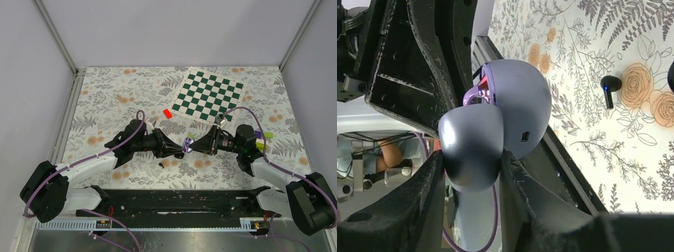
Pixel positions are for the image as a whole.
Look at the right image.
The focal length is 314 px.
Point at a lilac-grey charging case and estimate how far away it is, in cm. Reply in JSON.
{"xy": [476, 147], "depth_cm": 11.8}
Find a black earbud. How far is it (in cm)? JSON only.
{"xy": [610, 89], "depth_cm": 28.5}
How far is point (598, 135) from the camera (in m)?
0.32
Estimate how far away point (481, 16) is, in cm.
77.5
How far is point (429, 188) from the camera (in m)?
0.10
